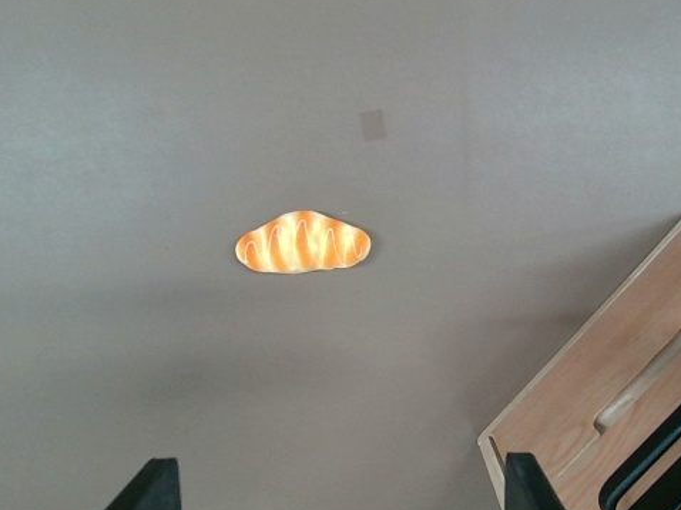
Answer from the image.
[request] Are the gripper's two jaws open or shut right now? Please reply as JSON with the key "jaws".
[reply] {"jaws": "open"}
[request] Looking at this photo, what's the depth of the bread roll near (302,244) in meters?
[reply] 0.544
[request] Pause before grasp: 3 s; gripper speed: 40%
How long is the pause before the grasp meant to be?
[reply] 3 seconds
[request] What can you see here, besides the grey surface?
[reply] Bread-shaped item, wooden object, black loop, two dark gripper tips
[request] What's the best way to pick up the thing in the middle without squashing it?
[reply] Grip it lightly across its narrow middle and lift slowly, in case it's soft.
